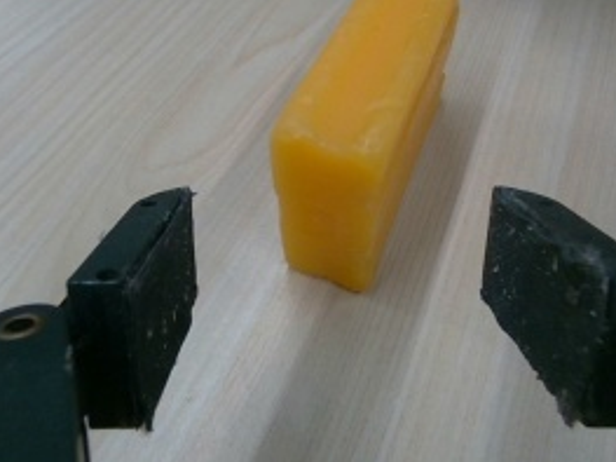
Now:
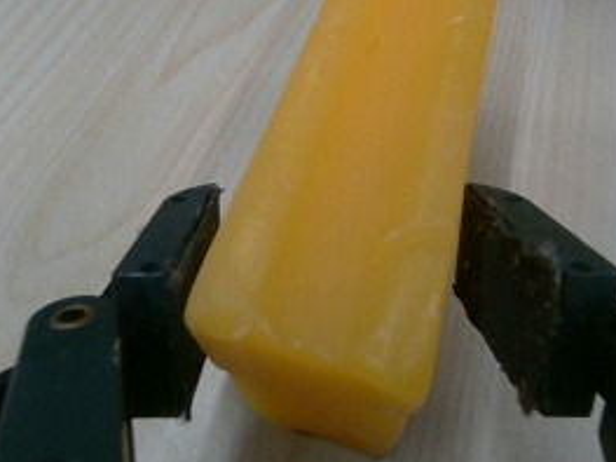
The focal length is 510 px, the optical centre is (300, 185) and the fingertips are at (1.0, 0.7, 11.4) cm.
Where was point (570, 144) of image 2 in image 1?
[519, 128]
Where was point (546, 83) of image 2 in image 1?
[509, 88]
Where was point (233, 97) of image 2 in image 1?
[284, 81]
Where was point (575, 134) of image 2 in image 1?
[524, 122]
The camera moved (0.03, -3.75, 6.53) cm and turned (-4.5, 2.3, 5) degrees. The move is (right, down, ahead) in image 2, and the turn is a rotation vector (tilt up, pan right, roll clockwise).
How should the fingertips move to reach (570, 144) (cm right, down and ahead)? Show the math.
Same point in image 1: (519, 128)
Lens distortion: small
With the camera's turn undone = (519, 128) rotated by (4.5, -2.3, -5) degrees = (490, 70)
Disparity in x = 490 - 570 = -80 px
Pixels from centre = 490 - 300 = 190 px
Depth = (focal length * move right - pixels from centre * move ahead) / disparity = (510 * 0.03 - 190 * 6.53) / (-80) = (15.3 - 1240.7) / (-80) = -1225.4 / (-80) = 15.3 cm
Right of the camera = (x - centre x) * depth / focal length = (570 - 300) * 15.3 / 510 = 8.1 cm
Down from the camera = (y - centre y) * depth / focal length = (144 - 185) * 15.3 / 510 = -1.2 cm
Offset = (right, down, depth) - fingertips = (8.1, -1.2, 15.3) - (1.0, 0.7, 11.4) = (7.1, -1.9, 3.9) cm
Between the fingers? no
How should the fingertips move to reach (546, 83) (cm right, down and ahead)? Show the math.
Same point in image 1: (509, 88)
Lens distortion: small
With the camera's turn undone = (509, 88) rotated by (4.5, -2.3, -5) degrees = (478, 30)
Disparity in x = 478 - 546 = -68 px
Pixels from centre = 478 - 300 = 178 px
Depth = (focal length * move right - pixels from centre * move ahead) / disparity = (510 * 0.03 - 178 * 6.53) / (-68) = (15.3 - 1162.34) / (-68) = -1147.04 / (-68) = 16.9 cm
Right of the camera = (x - centre x) * depth / focal length = (546 - 300) * 16.9 / 510 = 8.2 cm
Down from the camera = (y - centre y) * depth / focal length = (83 - 185) * 16.9 / 510 = -3.4 cm
Offset = (right, down, depth) - fingertips = (8.2, -3.4, 16.9) - (1.0, 0.7, 11.4) = (7.2, -4.1, 5.5) cm
Between the fingers? no
